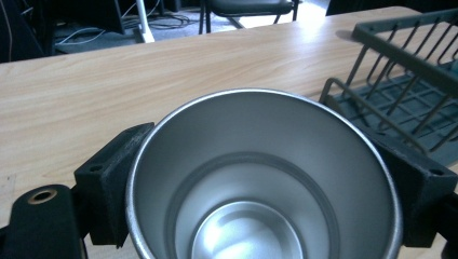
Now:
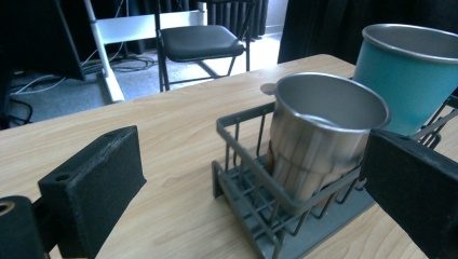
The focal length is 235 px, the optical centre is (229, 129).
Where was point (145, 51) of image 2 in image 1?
[180, 9]
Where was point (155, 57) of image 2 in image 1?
[190, 16]
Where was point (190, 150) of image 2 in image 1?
[275, 82]
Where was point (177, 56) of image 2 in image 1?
[223, 10]
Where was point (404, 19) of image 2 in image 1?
out of view
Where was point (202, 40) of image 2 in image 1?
out of view
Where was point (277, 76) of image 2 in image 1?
[351, 23]
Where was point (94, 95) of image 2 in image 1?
hidden
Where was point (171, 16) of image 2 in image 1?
out of view
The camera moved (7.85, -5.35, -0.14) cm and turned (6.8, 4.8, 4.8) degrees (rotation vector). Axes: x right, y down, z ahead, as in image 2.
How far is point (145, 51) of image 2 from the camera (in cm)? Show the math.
In image 1: (180, 9)
Lens distortion: small
With the camera's turn undone = (180, 9) rotated by (-6.8, -4.8, -4.8) degrees = (154, 45)
Disparity in x = 154 - 145 = 9 px, too small to triangulate
Estimated depth ≈ 201.7 cm
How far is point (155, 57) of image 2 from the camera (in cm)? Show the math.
In image 1: (190, 16)
Lens distortion: small
With the camera's turn undone = (190, 16) rotated by (-6.8, -4.8, -4.8) degrees = (164, 51)
Disparity in x = 164 - 155 = 9 px, too small to triangulate
Estimated depth ≈ 200.6 cm
